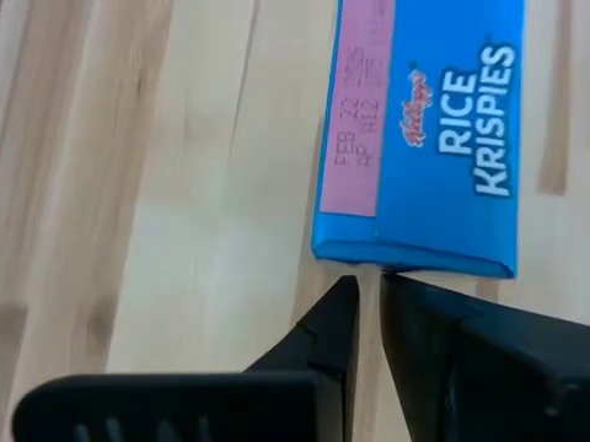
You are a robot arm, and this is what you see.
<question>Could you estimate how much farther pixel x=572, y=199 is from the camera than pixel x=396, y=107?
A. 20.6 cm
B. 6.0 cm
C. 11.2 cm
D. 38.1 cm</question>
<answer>C</answer>
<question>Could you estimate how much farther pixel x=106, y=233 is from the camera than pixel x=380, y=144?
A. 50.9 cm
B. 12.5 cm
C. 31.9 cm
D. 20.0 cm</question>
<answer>B</answer>
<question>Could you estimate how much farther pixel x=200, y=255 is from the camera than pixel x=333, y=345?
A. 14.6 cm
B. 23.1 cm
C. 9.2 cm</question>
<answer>A</answer>
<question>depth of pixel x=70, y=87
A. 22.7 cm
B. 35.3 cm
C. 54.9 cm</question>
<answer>A</answer>
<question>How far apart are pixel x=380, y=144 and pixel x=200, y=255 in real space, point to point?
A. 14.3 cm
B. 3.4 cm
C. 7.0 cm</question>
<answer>A</answer>
